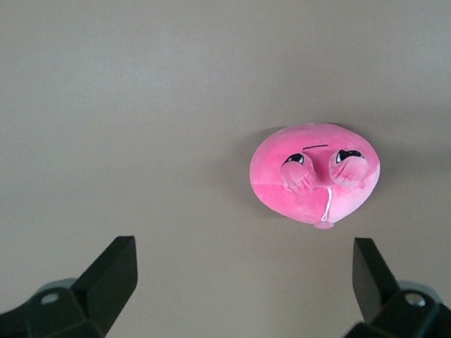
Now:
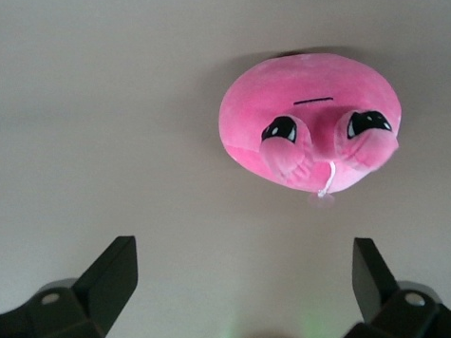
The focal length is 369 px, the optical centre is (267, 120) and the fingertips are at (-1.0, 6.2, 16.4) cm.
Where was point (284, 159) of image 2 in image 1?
[295, 172]
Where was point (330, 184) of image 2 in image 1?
[329, 207]
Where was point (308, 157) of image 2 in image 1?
[311, 175]
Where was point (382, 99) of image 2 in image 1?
[362, 149]
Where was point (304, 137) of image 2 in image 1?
[308, 163]
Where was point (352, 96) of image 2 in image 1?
[341, 144]
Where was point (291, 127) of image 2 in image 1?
[300, 157]
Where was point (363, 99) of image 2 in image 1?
[348, 146]
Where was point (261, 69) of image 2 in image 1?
[281, 132]
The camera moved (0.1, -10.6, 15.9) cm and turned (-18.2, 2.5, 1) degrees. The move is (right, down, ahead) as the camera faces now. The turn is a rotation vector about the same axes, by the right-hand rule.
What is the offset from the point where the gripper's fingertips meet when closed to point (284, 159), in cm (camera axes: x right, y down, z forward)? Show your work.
In image 1: (295, 172)
Lens distortion: small
Without the rotation = (295, 172) rotated by (18.2, -2.5, -1) degrees = (279, 53)
Parallax in y = 53 − 159 = -106 px
Pixels from centre = 53 − 120 = -67 px
Depth = (focal length × move down − pixels from centre × move ahead) ÷ parallax = (369 × (-10.6) − (-67) × 15.9) ÷ (-106) = (-3911.4 − (-1065.3)) ÷ (-106) = -2846.1 ÷ (-106) = 26.8 cm
Right of the camera = (x − centre x) × depth ÷ focal length = (284 − 267) × 26.8 ÷ 369 = 1.2 cm
Down from the camera = (y − centre y) × depth ÷ focal length = (159 − 120) × 26.8 ÷ 369 = 2.8 cm
Offset = (right, down, depth) − fingertips = (1.2, 2.8, 26.8) − (-1.0, 6.2, 16.4) = (2.2, -3.4, 10.4) cm
Between the fingers? no
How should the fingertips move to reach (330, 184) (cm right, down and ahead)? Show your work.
In image 1: (329, 207)
Lens distortion: small
Without the rotation = (329, 207) rotated by (18.2, -2.5, -1) degrees = (312, 87)
Parallax in y = 87 − 184 = -97 px
Pixels from centre = 87 − 120 = -33 px
Depth = (focal length × move down − pixels from centre × move ahead) ÷ parallax = (369 × (-10.6) − (-33) × 15.9) ÷ (-97) = (-3911.4 − (-524.7)) ÷ (-97) = -3386.7 ÷ (-97) = 34.9 cm
Right of the camera = (x − centre x) × depth ÷ focal length = (330 − 267) × 34.9 ÷ 369 = 6.0 cm
Down from the camera = (y − centre y) × depth ÷ focal length = (184 − 120) × 34.9 ÷ 369 = 6.1 cm
Offset = (right, down, depth) − fingertips = (6.0, 6.1, 34.9) − (-1.0, 6.2, 16.4) = (7.0, -0.1, 18.5) cm
Between the fingers? no
